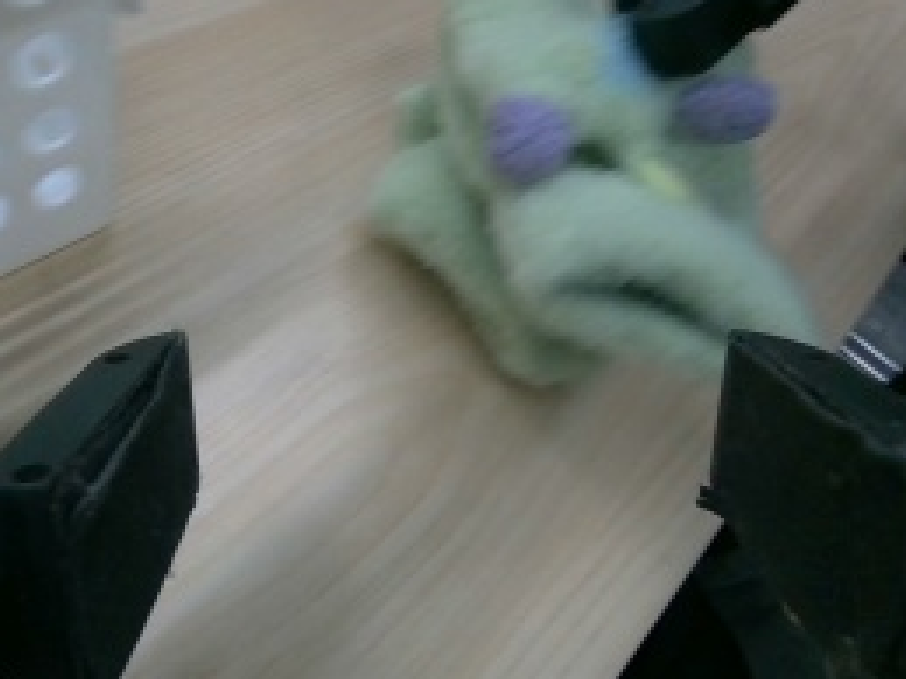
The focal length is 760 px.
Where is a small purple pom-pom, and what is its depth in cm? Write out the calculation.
Location: (725, 103)
Opposite edges: (676, 110), (774, 110)
Span in the image = 774 - 676 = 98 px
Real span ~ 1.7 cm
Depth = focal length * real span / span in the image = 760 * 1.7 / 98 = 13.2 cm
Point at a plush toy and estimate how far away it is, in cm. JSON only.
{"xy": [564, 190], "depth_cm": 13.4}
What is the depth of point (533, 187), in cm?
13.6
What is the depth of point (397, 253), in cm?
18.9
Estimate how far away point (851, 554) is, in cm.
7.2
